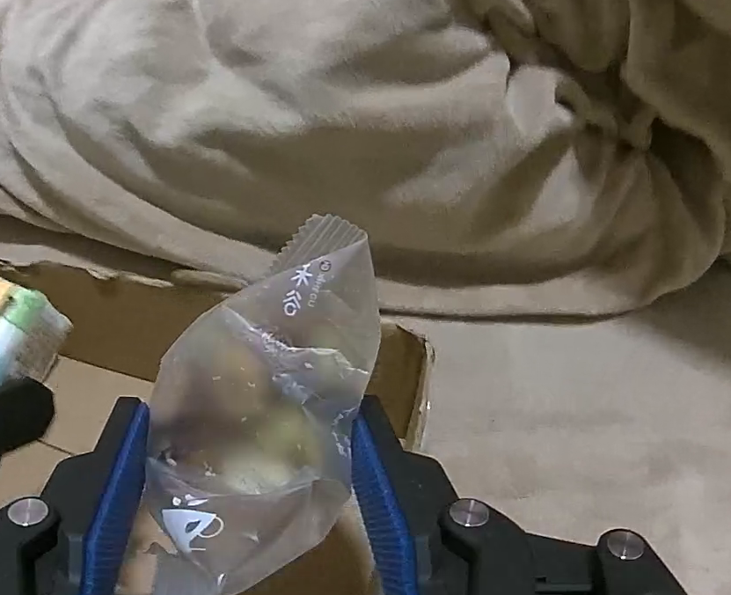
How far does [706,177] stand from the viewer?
0.974 feet

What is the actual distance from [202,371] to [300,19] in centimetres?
19.8

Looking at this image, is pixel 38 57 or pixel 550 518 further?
pixel 38 57

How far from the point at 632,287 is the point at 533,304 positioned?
0.07 metres

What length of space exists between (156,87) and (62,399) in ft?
0.59

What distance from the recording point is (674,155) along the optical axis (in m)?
0.31

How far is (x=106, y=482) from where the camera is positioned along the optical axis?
0.08 meters

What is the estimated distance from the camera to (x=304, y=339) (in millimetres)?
118

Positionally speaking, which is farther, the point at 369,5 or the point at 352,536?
the point at 369,5

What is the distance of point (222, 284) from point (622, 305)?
245mm

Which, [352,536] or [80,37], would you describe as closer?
[352,536]

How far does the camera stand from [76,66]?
0.28 m

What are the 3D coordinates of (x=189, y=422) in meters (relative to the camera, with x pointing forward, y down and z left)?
(0.113, 0.028, 0.038)

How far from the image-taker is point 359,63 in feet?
0.78

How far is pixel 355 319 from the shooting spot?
124mm

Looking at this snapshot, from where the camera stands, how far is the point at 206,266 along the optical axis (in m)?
0.30

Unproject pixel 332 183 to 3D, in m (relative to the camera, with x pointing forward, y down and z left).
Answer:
(0.270, -0.057, 0.016)

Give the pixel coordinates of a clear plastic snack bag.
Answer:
(264,422)
